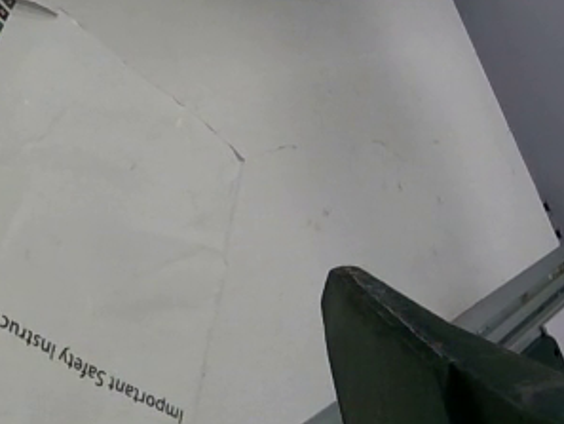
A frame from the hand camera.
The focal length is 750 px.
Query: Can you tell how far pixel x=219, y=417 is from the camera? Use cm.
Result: 39 centimetres
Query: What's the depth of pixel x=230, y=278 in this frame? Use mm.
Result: 422 millimetres
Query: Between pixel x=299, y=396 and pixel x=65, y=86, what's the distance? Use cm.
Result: 22 centimetres
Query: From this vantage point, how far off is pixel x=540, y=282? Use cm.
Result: 74 centimetres
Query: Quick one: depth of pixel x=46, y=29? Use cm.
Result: 35 centimetres
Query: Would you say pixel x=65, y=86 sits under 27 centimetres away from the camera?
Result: No
